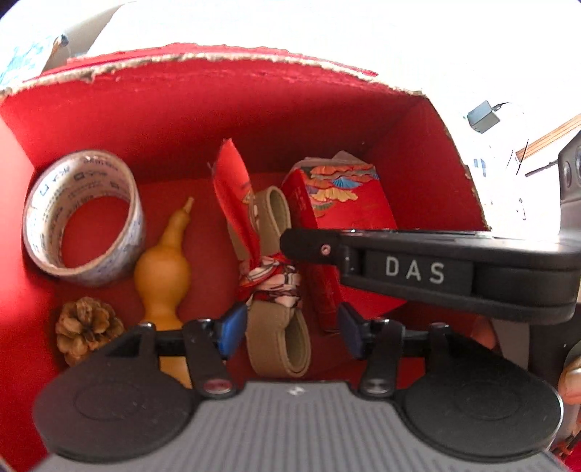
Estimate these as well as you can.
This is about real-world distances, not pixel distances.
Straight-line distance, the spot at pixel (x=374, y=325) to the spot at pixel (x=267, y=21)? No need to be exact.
Around 18 in, point to point.
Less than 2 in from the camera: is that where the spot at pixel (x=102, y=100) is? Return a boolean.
False
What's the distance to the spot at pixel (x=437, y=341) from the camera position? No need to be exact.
The camera is 3 in from the spot at pixel (x=437, y=341).
